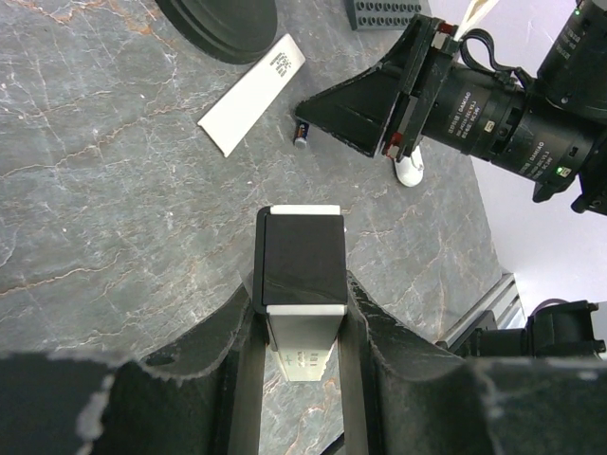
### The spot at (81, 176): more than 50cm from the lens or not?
No

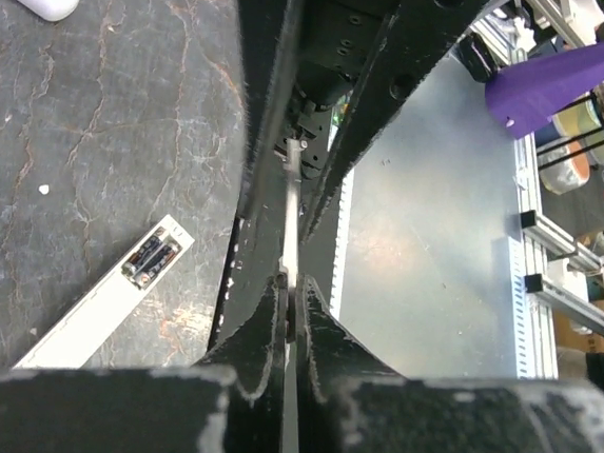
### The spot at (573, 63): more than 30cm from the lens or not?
Yes

